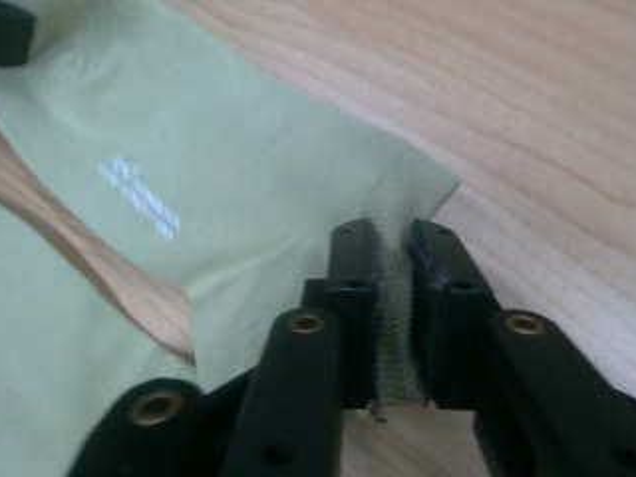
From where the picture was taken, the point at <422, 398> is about 10 centimeters away.
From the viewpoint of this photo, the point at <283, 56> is 17 centimeters away.
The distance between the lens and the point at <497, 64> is 16 centimeters.
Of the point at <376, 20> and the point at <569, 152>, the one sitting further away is the point at <376, 20>.
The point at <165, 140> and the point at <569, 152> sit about 14 centimeters from each other.
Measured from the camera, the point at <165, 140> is 15 centimeters away.
